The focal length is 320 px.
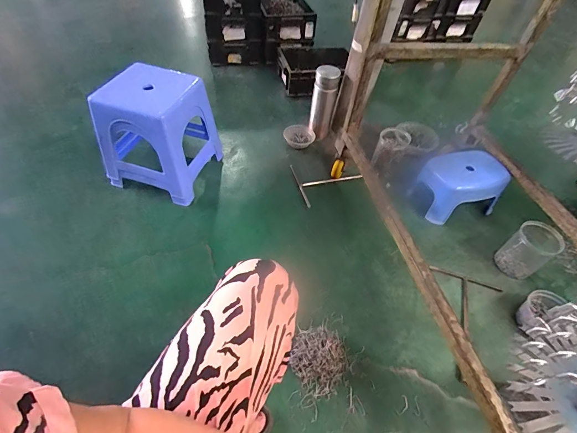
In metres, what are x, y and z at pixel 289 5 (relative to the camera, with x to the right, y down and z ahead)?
(0.007, -1.099, 1.680)

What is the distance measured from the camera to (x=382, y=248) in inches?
37.17

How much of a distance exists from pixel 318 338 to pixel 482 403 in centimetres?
30.9

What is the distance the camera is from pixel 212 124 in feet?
3.341

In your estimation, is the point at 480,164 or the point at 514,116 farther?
the point at 514,116

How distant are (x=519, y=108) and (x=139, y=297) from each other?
186.1 cm

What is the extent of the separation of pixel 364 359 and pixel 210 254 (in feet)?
1.556

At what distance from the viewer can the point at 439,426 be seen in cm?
65.5

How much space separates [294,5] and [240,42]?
1.215ft

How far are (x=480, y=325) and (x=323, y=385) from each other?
0.434m

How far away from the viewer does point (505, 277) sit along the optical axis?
35.77 inches

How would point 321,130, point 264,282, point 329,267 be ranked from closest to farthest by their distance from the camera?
point 264,282 < point 329,267 < point 321,130

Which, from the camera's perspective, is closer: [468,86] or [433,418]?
[433,418]

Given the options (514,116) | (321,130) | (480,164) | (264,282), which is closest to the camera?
(264,282)

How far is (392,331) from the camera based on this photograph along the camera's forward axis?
0.785 metres

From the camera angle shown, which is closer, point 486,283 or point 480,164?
point 486,283

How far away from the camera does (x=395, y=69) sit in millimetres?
1792

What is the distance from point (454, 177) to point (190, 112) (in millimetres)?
796

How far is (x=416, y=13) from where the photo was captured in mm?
1644

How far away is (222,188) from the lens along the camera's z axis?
1027mm

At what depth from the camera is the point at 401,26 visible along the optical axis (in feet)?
5.519

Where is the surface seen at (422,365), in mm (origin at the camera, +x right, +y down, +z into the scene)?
(304, 336, 730)

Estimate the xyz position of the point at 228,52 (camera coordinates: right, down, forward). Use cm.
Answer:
(-29.8, -81.1, 160.0)
